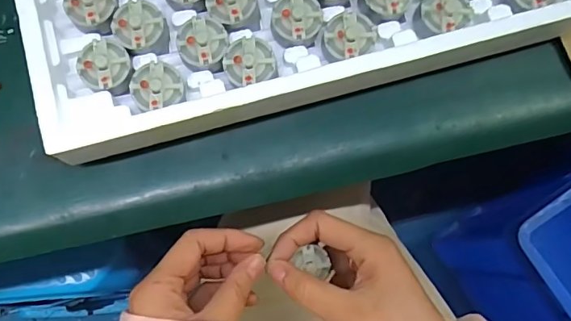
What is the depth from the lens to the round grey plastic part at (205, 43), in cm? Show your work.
Edges: (202, 14), (202, 70)
Real size across the view ≈ 3.4 cm
Apparent size = 70 − 14 = 56 px
Focal length ≈ 480 px
Distance = focal length × real size / apparent size = 480 × 3.4 / 56 = 29.1 cm
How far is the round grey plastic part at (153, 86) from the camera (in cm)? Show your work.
Edges: (129, 86), (185, 86)
Real size across the view ≈ 3.3 cm
Apparent size = 185 − 129 = 56 px
Distance = focal length × real size / apparent size = 480 × 3.3 / 56 = 28.3 cm
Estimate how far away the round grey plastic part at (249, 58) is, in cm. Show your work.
Edges: (223, 68), (273, 53)
Real size across the view ≈ 3.2 cm
Apparent size = √((273 − 223)² + (68 − 53)²) = 52 px
Distance = focal length × real size / apparent size = 480 × 3.2 / 52 = 29.5 cm
